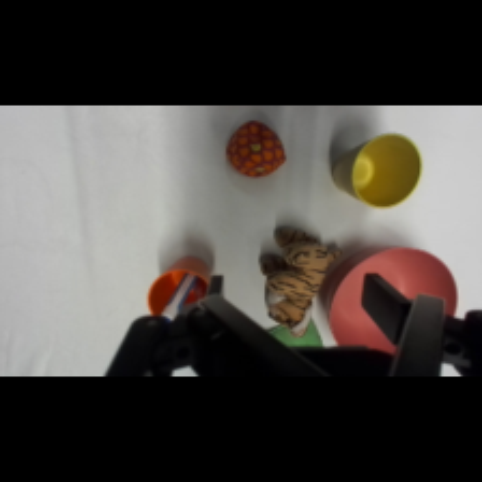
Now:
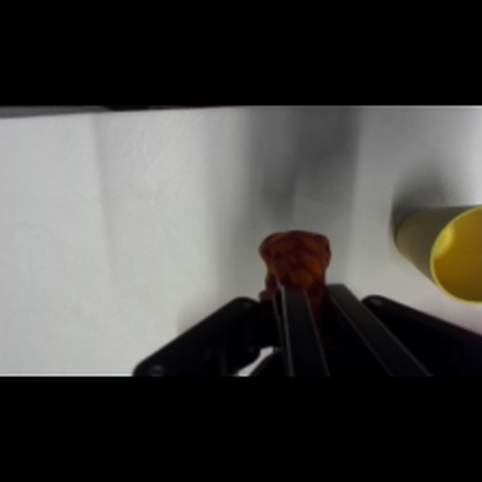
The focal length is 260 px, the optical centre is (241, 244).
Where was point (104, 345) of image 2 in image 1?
[90, 275]
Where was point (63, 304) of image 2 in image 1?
[49, 238]
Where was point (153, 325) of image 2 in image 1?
[136, 256]
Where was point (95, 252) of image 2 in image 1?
[81, 189]
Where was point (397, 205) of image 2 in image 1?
[333, 151]
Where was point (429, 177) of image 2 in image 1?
[356, 129]
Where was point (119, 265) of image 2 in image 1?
[104, 201]
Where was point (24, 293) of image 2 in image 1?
[9, 229]
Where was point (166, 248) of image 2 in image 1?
[148, 185]
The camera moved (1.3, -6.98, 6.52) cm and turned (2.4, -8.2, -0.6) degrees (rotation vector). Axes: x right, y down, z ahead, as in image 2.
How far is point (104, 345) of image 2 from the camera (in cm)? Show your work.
Match in image 1: (90, 275)
Lens distortion: small
With the camera's turn undone = (90, 275) rotated by (-2.4, 8.2, 0.6) degrees = (135, 282)
Shift in y = 282 − 345 = -63 px
Pixels from centre = 282 − 244 = 38 px
Depth = (focal length × move down − pixels from centre × move ahead) ÷ shift = (260 × (-6.98) − 38 × 6.52) ÷ (-63) = (-1814.8 − 247.76) ÷ (-63) = -2062.56 ÷ (-63) = 32.7 cm
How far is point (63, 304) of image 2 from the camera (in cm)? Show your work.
Match in image 1: (49, 238)
Lens distortion: small
With the camera's turn undone = (49, 238) rotated by (-2.4, 8.2, 0.6) degrees = (101, 247)
Shift in y = 247 − 304 = -57 px
Pixels from centre = 247 − 244 = 3 px
Depth = (focal length × move down − pixels from centre × move ahead) ÷ shift = (260 × (-6.98) − 3 × 6.52) ÷ (-57) = (-1814.8 − 19.56) ÷ (-57) = -1834.36 ÷ (-57) = 32.2 cm
